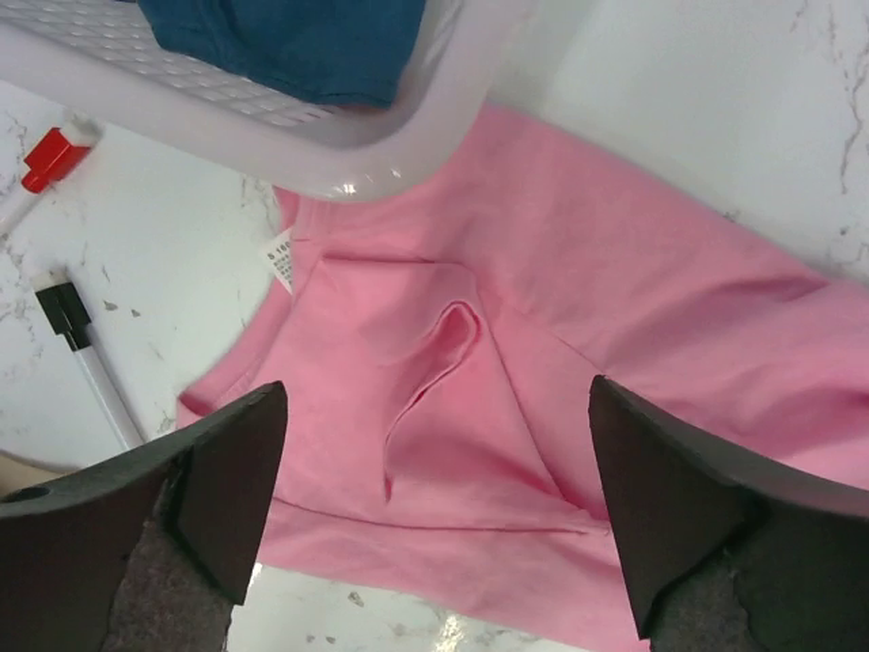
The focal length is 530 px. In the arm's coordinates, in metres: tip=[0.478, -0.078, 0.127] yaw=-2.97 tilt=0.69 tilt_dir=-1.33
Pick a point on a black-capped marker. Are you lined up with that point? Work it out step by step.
Black-capped marker: pixel (82, 353)
Going straight down, the gripper lands at: (451, 325)
Error right in the picture ≈ -0.190 m
Error up in the picture ≈ -0.017 m
Picture right, in the arm's axes = (cos(yaw), sin(yaw)) = (cos(-2.97), sin(-2.97)) = (-0.985, -0.171)
Picture up, in the arm's axes = (-sin(yaw), cos(yaw)) = (0.171, -0.985)
Move = error right · picture right + error up · picture up = -0.190 · (-0.985, -0.171) + (-0.017) · (0.171, -0.985) = (0.184, 0.049) m
Goal = tip + move = (0.478, -0.078) + (0.184, 0.049) = (0.662, -0.029) m
Distance to move = √(0.184² + 0.049²) = 0.190 m
Lined up (within 0.02 m)? 0.190 ≥ 0.02, so no
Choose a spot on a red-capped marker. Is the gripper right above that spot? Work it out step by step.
Red-capped marker: pixel (48, 155)
Going straight down, the gripper lands at: (451, 325)
Error right in the picture ≈ -0.182 m
Error up in the picture ≈ 0.079 m
Picture right, in the arm's axes = (cos(yaw), sin(yaw)) = (cos(-2.97), sin(-2.97)) = (-0.985, -0.171)
Picture up, in the arm's axes = (-sin(yaw), cos(yaw)) = (0.171, -0.985)
Move = error right · picture right + error up · picture up = -0.182 · (-0.985, -0.171) + 0.079 · (0.171, -0.985) = (0.193, -0.047) m
Goal = tip + move = (0.478, -0.078) + (0.193, -0.047) = (0.671, -0.125) m
Distance to move = √(0.193² + (-0.047)²) = 0.199 m
Lined up (within 0.02 m)? 0.199 ≥ 0.02, so no
